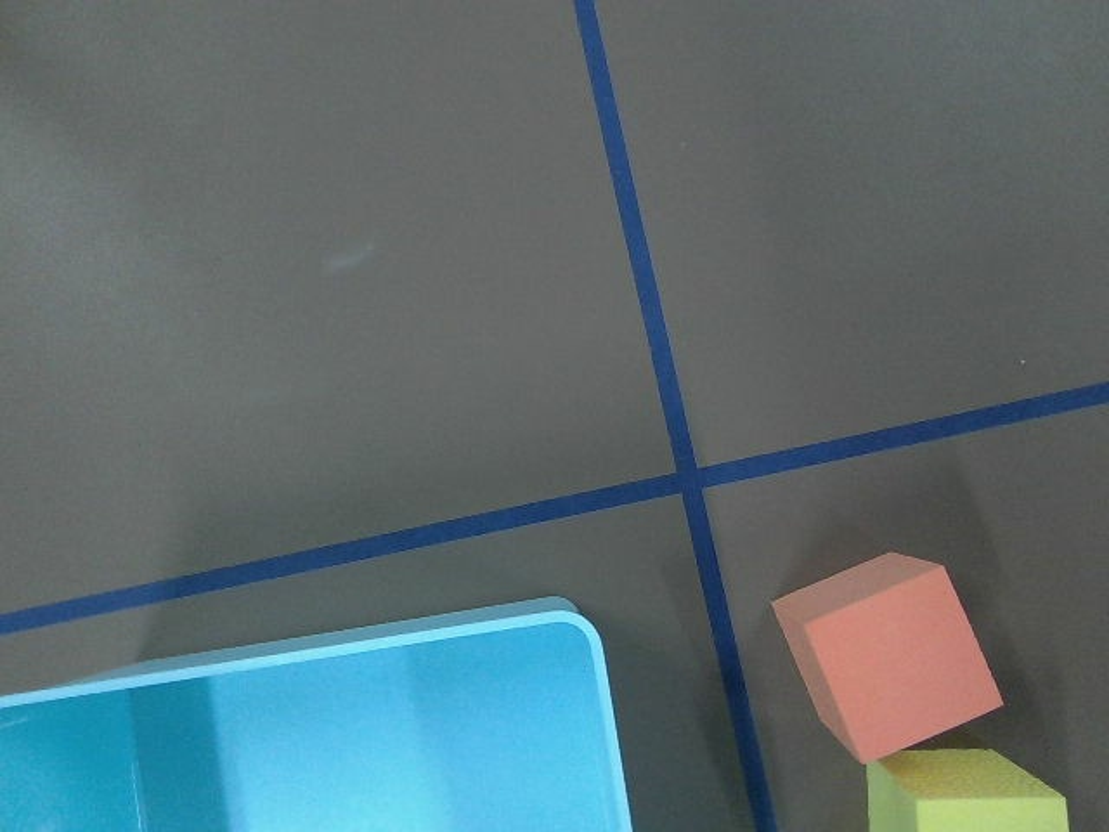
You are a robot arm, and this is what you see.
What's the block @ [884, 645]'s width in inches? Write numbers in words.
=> three inches
